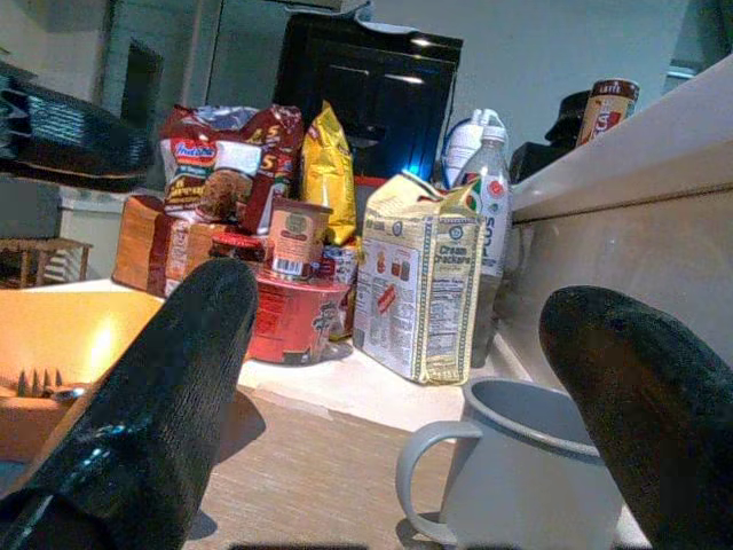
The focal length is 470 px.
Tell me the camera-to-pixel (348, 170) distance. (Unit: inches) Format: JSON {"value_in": 24}
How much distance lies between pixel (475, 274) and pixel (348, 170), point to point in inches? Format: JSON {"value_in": 9}
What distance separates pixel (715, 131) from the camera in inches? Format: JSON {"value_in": 7}
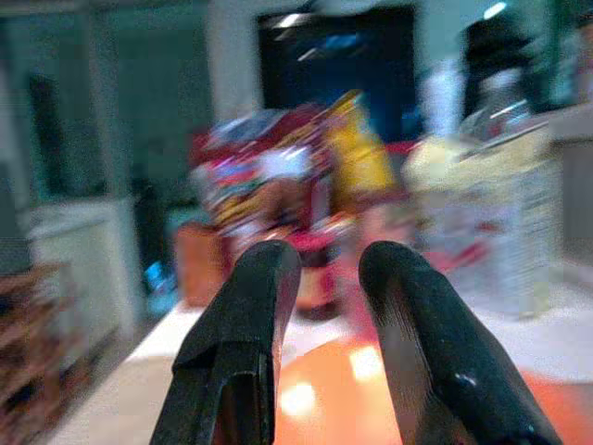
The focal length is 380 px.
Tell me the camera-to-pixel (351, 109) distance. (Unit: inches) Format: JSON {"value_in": 20}
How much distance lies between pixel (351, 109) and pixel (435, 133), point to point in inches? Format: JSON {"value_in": 9}
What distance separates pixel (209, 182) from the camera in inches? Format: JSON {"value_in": 21}
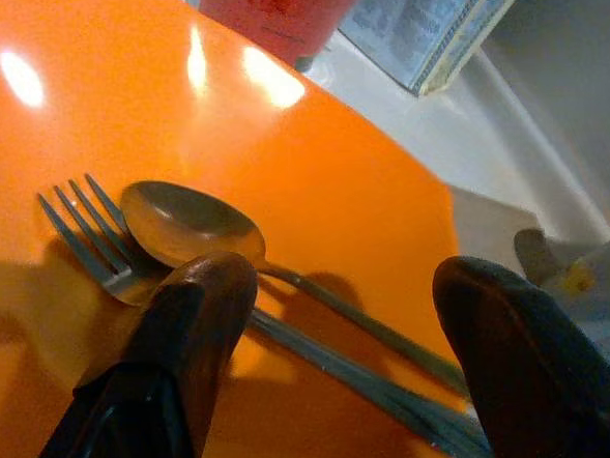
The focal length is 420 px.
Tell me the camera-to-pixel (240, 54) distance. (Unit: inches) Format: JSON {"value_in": 7}
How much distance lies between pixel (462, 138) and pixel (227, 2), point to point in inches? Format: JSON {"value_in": 9}
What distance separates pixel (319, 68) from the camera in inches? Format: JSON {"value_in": 13}
